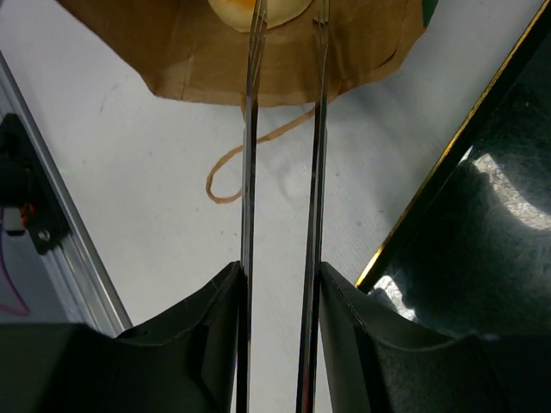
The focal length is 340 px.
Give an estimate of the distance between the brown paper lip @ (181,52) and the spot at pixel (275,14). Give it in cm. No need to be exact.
7 cm.
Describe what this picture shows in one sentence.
Two thin gripper fingers extend over a pale surface toward a brown paper-like item with a loop of tan cord and a round yellowish object inside it, with a dark, gold-edged panel on the right.
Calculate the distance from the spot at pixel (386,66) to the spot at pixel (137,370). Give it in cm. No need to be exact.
19 cm.
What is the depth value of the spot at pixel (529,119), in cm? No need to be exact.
20 cm.
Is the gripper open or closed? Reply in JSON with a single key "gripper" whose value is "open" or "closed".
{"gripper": "open"}
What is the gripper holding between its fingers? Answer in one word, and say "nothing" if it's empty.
Nothing
